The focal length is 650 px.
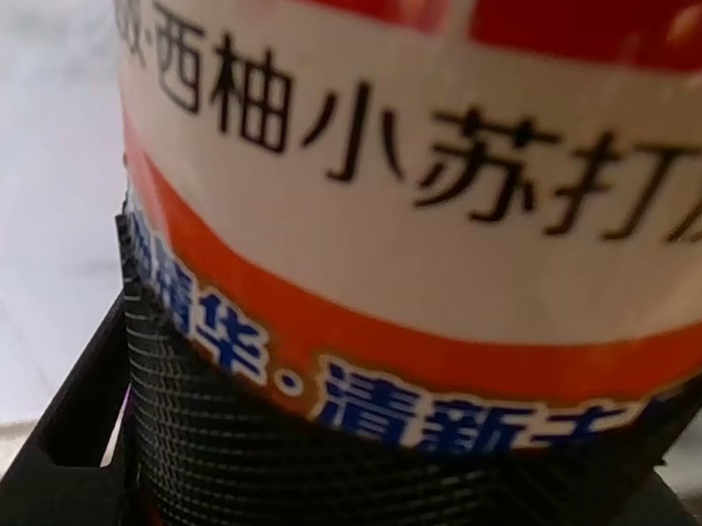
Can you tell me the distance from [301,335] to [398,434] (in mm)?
13

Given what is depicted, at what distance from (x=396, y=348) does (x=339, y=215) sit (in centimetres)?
1.2

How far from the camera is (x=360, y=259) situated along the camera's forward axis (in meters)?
0.05

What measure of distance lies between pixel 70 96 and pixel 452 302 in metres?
0.27

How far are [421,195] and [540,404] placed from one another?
2.2cm

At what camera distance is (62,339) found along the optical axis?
1.226ft

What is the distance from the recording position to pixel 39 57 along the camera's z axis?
0.26 metres

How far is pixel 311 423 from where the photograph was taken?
2.34 inches

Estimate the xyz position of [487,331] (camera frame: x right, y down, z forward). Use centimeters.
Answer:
(1.0, 0.5, 5.2)

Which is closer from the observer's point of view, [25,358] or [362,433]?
[362,433]

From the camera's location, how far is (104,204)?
31.7 cm

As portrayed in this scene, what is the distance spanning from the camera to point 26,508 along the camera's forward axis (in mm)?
74

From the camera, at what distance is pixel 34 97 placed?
0.27 meters

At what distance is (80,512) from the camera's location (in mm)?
75

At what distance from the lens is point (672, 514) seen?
0.282ft

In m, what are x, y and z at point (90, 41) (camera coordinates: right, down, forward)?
(-0.107, -0.092, 0.262)

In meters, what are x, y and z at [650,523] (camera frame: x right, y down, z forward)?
(0.036, 0.032, 0.084)

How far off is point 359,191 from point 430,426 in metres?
0.02
